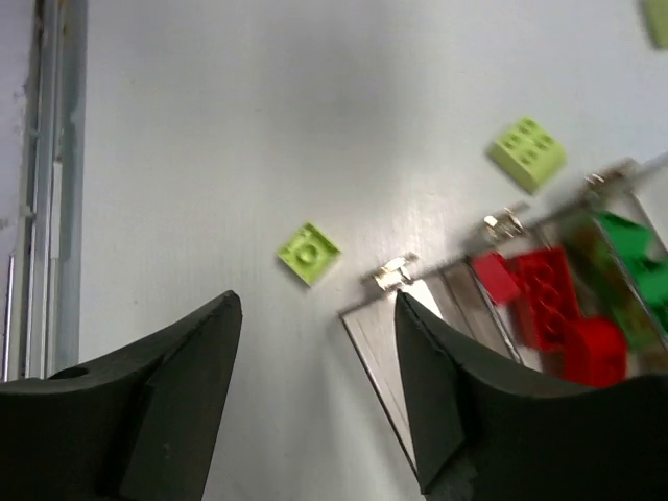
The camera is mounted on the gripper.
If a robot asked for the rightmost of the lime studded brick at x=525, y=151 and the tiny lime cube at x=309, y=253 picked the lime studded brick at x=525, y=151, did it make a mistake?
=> no
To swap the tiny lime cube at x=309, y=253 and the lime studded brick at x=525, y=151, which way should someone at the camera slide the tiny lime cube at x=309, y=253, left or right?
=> right
